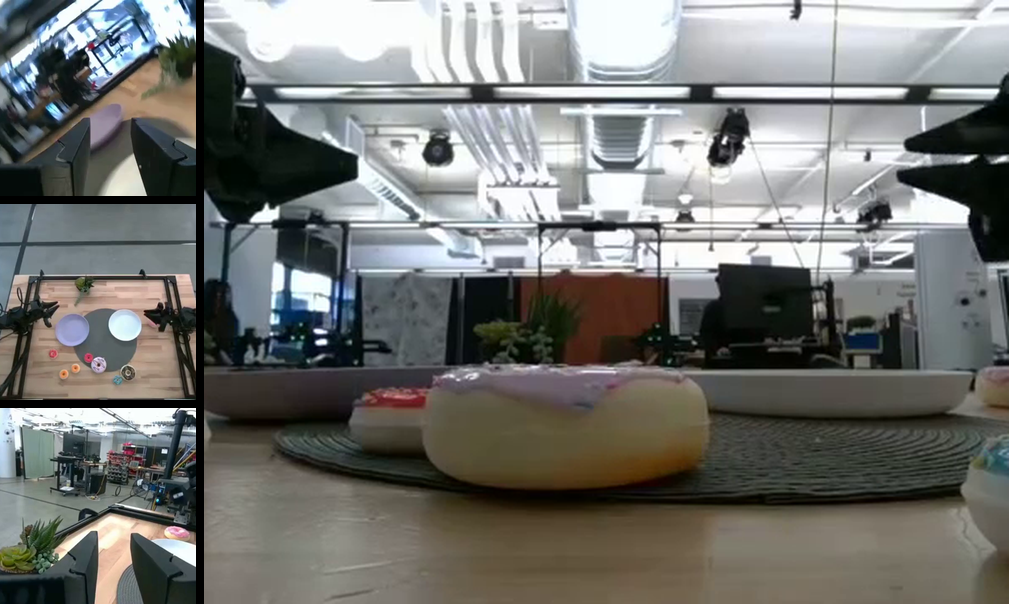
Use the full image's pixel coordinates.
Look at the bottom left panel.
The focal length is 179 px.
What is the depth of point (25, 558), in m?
0.32
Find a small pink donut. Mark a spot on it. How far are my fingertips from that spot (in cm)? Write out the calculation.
Where the fingertips would meet: at (117, 540), depth ≈ 11.0 cm
Small pink donut: at (177, 533), depth ≈ 64.0 cm
Ahead = object depth − fingertip depth = 64.0 − 11.0 = 53.0 cm
Right of the fingertips ≈ 26.5 cm
Down from the fingertips ≈ 6.9 cm
Straight-line distance = √(ahead² + right² + down²) = √(53.0² + 26.5² + 6.9²) = 59.7 cm
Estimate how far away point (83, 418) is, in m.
5.72
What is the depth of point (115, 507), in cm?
89.8
